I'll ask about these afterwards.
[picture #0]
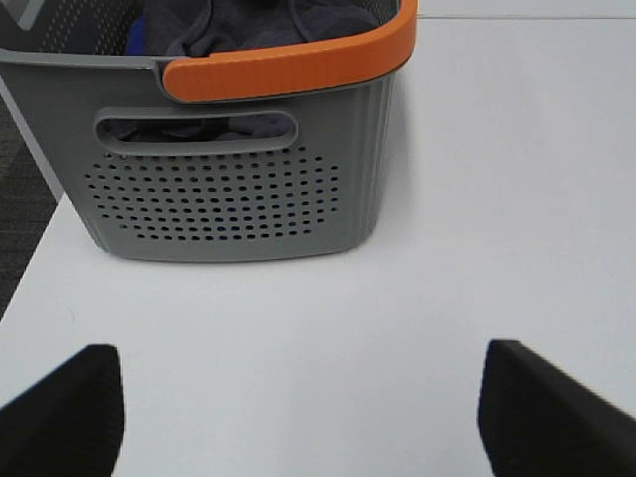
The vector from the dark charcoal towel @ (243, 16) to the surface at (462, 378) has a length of 38 cm.
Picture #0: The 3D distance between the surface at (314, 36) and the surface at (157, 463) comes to 35 cm.
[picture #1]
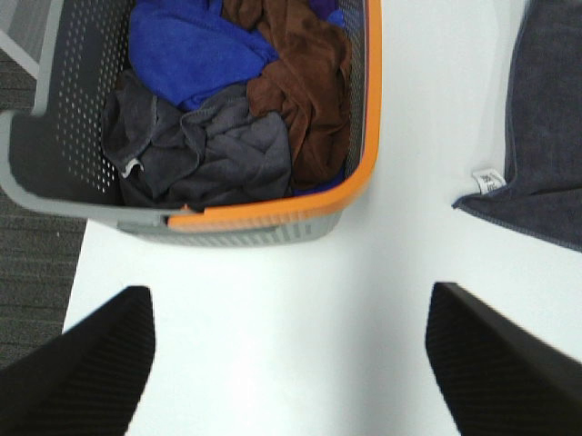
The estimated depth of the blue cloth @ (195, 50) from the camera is 47 cm.
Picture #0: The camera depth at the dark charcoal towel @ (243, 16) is 56 cm.
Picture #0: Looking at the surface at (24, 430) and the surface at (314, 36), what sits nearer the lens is the surface at (24, 430).
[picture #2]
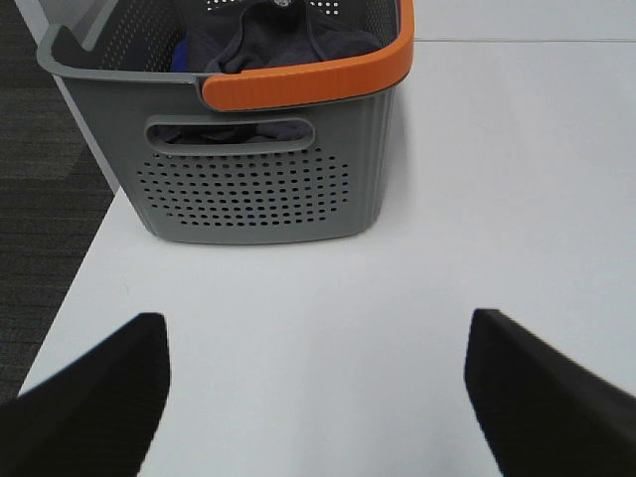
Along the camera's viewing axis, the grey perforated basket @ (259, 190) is 40 cm out.
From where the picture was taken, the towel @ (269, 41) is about 56 cm away.
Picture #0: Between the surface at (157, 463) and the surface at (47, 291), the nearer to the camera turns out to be the surface at (157, 463).
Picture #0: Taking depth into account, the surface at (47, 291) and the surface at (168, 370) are 12 cm apart.
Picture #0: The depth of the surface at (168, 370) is 40 cm.
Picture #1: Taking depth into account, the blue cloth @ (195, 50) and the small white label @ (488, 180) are 34 cm apart.
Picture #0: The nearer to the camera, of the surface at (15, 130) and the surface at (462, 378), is the surface at (462, 378).
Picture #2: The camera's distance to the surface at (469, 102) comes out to 59 cm.
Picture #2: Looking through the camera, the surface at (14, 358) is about 117 cm away.
